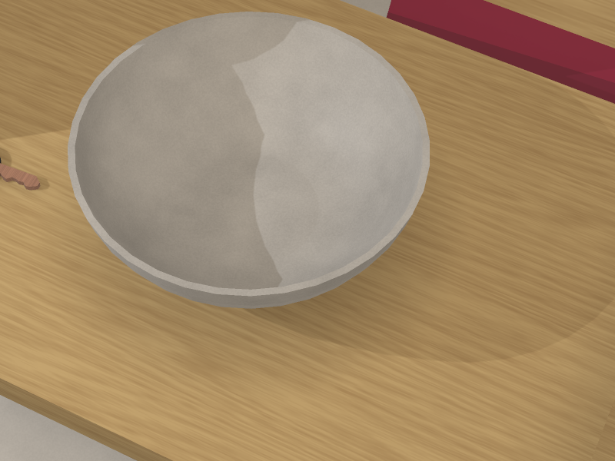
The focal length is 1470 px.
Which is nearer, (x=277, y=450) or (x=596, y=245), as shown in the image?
(x=277, y=450)

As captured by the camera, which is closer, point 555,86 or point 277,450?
point 277,450

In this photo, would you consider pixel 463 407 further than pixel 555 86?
No

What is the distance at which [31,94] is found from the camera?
26.96 inches

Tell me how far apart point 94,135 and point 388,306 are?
14.4 cm

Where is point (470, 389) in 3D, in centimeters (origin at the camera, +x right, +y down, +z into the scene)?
(6.6, 6.5, 59.8)

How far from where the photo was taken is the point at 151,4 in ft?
2.359

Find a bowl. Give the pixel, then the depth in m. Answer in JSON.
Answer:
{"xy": [248, 158], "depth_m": 0.660}

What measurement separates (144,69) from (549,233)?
191 millimetres

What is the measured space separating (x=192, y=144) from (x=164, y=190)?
0.088 feet

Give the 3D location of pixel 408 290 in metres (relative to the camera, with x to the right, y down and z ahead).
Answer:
(0.043, 0.026, 0.626)

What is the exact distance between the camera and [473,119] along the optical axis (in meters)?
0.681

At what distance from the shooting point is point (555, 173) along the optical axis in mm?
663

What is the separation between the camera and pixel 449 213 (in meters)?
0.649

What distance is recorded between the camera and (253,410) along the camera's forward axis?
59.1 cm

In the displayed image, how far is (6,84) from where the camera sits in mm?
688

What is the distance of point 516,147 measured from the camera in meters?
0.671

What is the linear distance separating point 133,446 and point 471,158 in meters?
0.203
